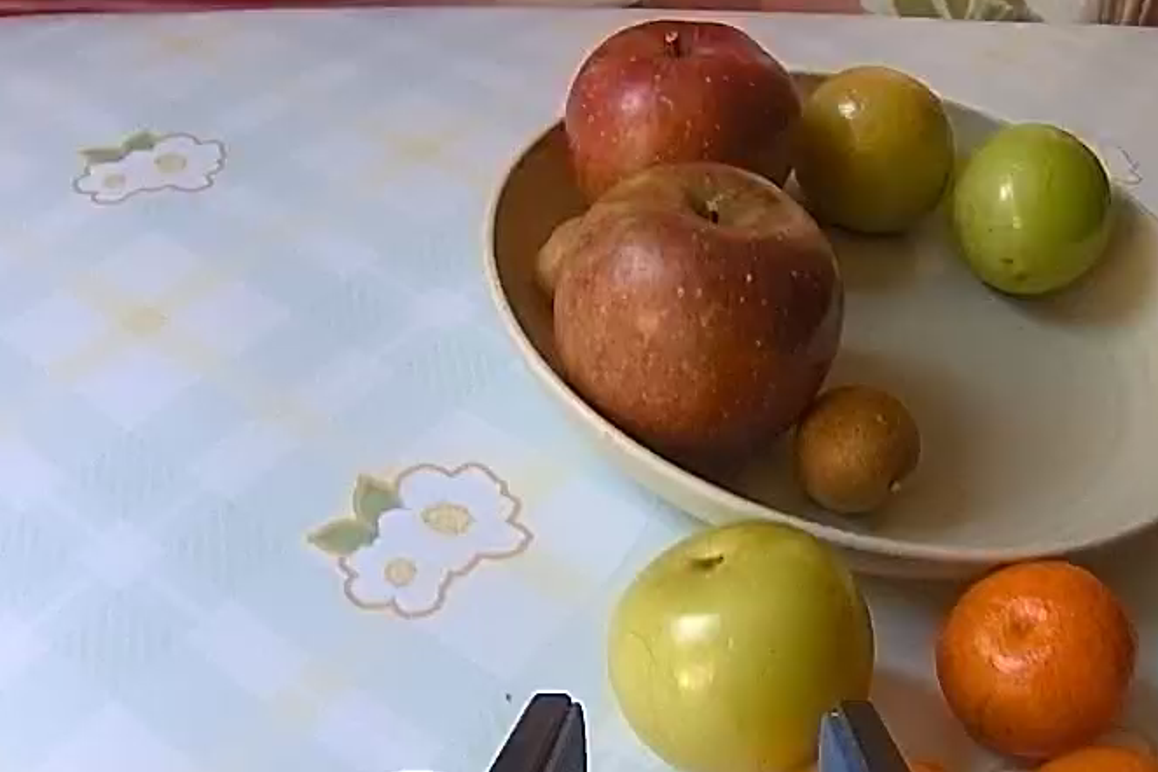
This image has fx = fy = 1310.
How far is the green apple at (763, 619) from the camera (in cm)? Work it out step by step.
Actual size ≈ 4.7 cm
Endpoints: (655, 753), (824, 546)
Size in the image = √((824 − 655)² + (753 − 546)²) = 267 px
Distance from the camera = focal length × actual size ÷ size in the image = 1310 × 4.7 ÷ 267 = 23.1 cm
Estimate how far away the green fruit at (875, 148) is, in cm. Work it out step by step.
Actual size ≈ 4.8 cm
Endpoints: (875, 67), (875, 233)
Size in the image = 233 − 67 = 166 px
Distance from the camera = focal length × actual size ÷ size in the image = 1310 × 4.8 ÷ 166 = 37.9 cm
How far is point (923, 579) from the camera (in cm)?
26.9
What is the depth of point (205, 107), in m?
0.39
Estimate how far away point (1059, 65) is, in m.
0.51
